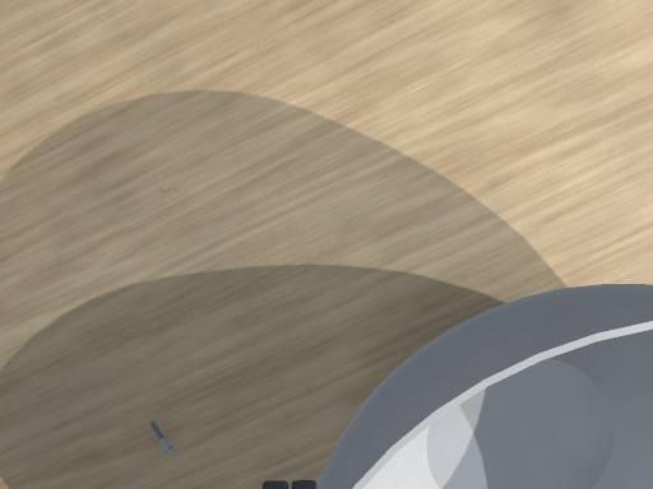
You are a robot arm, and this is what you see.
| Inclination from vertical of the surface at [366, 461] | 1° |
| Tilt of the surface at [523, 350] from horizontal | 88° |
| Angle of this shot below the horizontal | 77° |
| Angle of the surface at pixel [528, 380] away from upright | 90° |
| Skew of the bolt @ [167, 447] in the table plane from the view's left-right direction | 64° |
